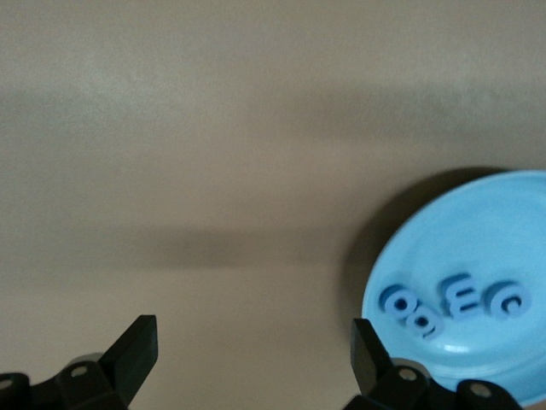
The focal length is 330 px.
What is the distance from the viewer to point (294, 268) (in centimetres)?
26.3

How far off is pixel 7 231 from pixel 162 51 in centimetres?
17.9

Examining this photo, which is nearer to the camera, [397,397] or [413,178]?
[397,397]

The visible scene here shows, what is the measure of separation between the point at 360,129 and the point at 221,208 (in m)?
0.115

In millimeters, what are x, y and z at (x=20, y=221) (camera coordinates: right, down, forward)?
(-191, 10, 245)

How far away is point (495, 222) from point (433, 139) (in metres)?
0.081

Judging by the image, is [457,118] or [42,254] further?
[42,254]

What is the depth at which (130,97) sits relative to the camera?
0.220 meters

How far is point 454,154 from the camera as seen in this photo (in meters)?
0.235

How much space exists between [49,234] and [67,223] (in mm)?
18

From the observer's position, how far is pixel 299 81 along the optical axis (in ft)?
0.717

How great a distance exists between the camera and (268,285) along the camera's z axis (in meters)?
0.267

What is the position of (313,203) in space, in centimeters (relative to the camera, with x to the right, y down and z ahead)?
(2.8, -0.4, 24.6)

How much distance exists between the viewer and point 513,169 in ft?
0.784

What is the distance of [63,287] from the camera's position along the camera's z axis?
264mm

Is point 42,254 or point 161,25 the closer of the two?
point 161,25

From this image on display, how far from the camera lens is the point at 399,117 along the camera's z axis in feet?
0.744
